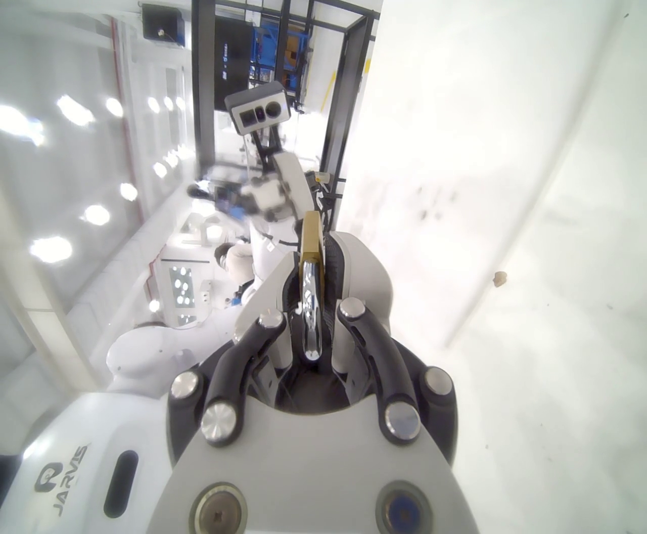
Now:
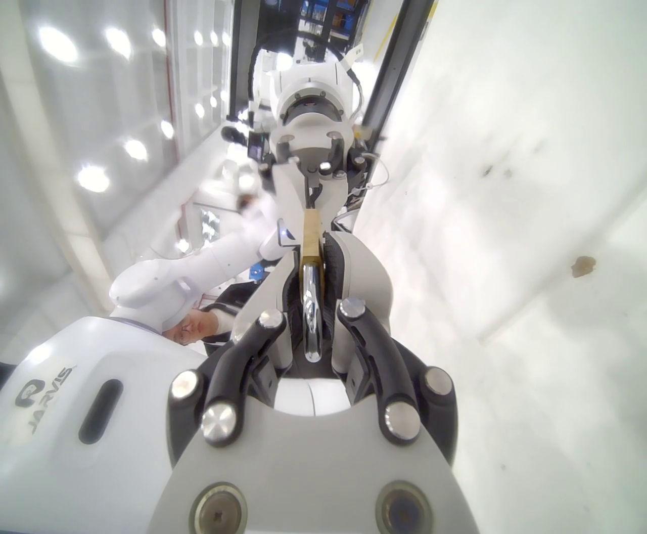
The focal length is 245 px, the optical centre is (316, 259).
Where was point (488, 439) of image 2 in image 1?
[468, 426]
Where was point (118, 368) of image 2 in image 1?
[130, 439]
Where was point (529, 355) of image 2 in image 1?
[479, 351]
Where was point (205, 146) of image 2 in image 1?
[169, 203]
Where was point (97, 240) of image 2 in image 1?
[61, 314]
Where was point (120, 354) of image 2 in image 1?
[130, 425]
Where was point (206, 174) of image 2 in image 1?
[173, 229]
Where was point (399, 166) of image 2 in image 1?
[358, 211]
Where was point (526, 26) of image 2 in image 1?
[432, 106]
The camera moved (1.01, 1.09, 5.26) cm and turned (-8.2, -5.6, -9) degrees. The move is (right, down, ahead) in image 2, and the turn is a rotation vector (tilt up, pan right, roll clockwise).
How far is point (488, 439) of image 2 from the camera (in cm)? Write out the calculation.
In image 1: (468, 426)
Lens distortion: too large to triangulate
Depth: about 17.4 cm
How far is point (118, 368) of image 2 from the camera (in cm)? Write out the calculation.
In image 1: (130, 439)
Lens distortion: too large to triangulate
Depth: about 29.1 cm
